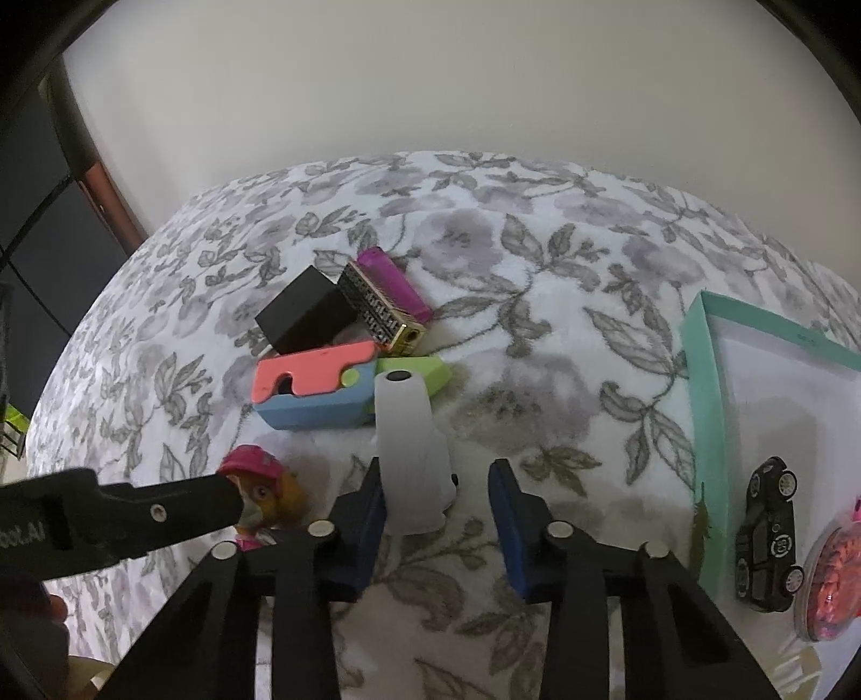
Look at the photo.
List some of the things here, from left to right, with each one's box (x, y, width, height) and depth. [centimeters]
1. black box: [256, 266, 101, 88], 17.3 cm
2. gold harmonica: [337, 261, 89, 95], 16.3 cm
3. purple plastic object: [356, 247, 77, 77], 21.3 cm
4. white plastic object: [375, 370, 81, 165], 10.7 cm

